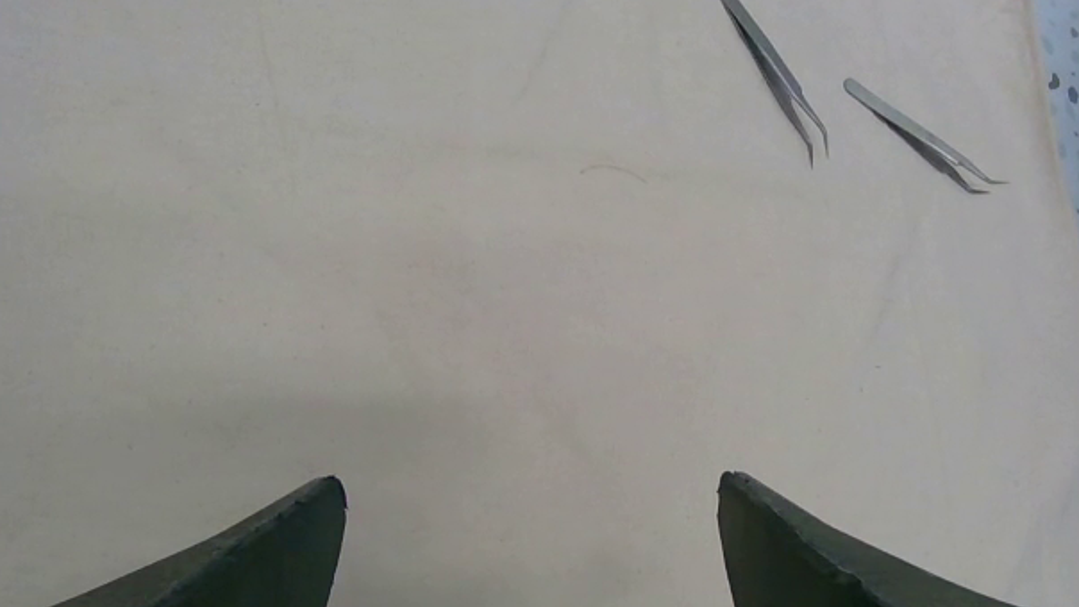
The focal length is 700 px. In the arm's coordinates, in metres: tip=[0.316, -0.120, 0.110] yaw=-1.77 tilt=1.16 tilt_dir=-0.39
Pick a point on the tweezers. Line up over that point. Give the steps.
Tweezers: at (783, 84)
Where the gripper would land: (427, 516)
Gap right in the image ≈ 0.172 m
Gap up in the image ≈ 0.224 m
Image right, in the arm's axes = (cos(yaw), sin(yaw)) = (cos(-1.77), sin(-1.77)) = (-0.198, -0.980)
Image up, in the arm's axes = (-sin(yaw), cos(yaw)) = (0.980, -0.198)
Move = gap right × image right + gap up × image up = 0.172 × (-0.198, -0.980) + 0.224 × (0.980, -0.198) = (0.185, -0.213) m
Goal = tip + move = (0.316, -0.120) + (0.185, -0.213) = (0.501, -0.333) m
Length of the move = √(0.185² + (-0.213)²) = 0.282 m
Lined up before moving (within 0.02 m)? 0.282 ≥ 0.02, so no
